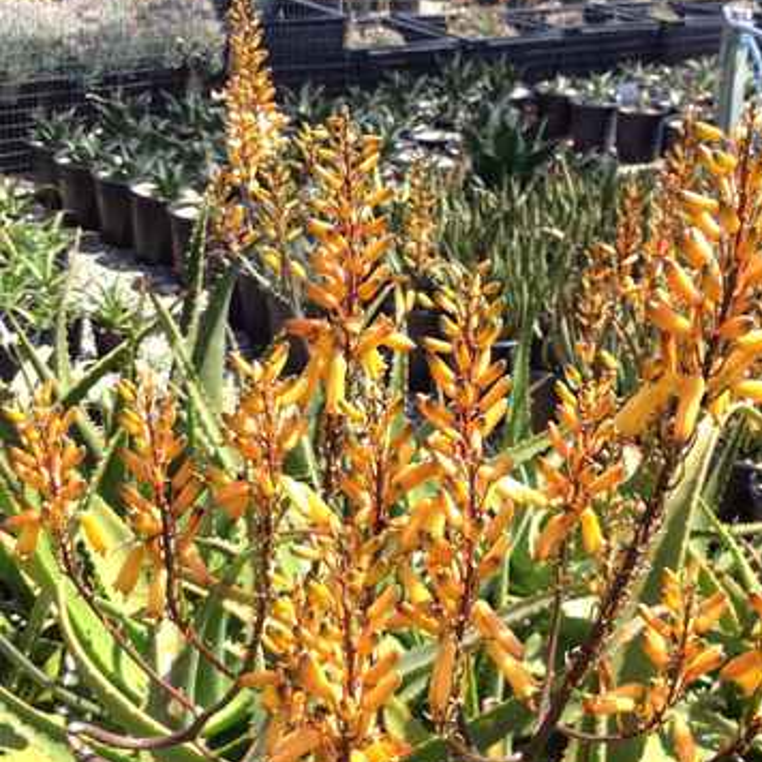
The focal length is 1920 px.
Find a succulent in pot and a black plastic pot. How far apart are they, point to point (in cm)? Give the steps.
Succulent in pot: at (155, 208), depth ≈ 493.3 cm
Black plastic pot: at (251, 315), depth ≈ 451.5 cm
Difference across the image ≈ 43.3 cm
Depth difference = 493.3 - 451.5 = 41.8 cm
Total distance = √(difference across the image² + depth difference²) = √(43.3² + 41.8²) = 60.2 cm
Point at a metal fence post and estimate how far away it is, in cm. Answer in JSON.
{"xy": [733, 71], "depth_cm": 353.5}
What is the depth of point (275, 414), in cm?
207.5
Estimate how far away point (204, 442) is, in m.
2.783
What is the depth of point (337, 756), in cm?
197.6
